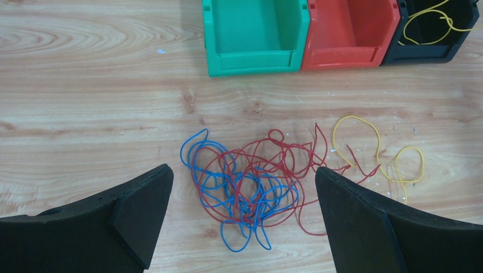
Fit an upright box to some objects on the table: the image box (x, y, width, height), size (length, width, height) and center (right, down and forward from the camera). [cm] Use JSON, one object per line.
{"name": "blue string", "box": [179, 129, 120, 124], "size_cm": [16.2, 10.6, 2.7], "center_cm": [-1.6, 7.2, 29.9]}

